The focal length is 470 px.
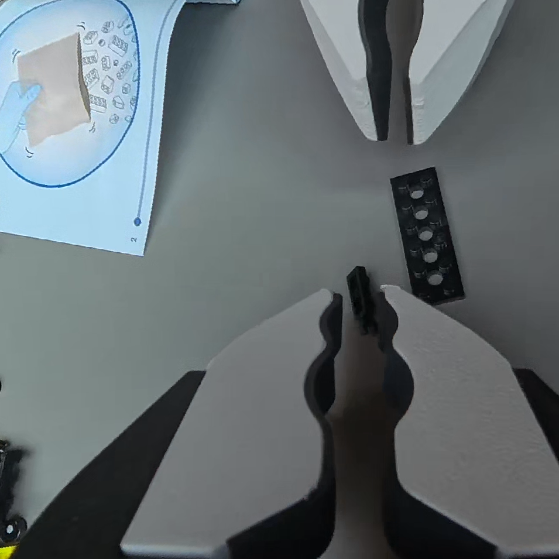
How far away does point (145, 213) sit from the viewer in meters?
0.201

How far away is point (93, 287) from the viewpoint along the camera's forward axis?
203 millimetres

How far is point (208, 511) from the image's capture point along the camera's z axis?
6.7 cm

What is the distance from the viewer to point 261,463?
0.073 meters

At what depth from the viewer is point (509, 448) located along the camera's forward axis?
2.72 inches

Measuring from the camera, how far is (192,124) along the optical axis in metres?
0.214

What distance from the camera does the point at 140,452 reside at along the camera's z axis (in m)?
0.079

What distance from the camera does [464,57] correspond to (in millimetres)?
122

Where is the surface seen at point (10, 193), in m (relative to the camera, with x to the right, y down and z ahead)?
(-0.112, -0.034, 0.234)

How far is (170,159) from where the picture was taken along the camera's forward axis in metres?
0.211
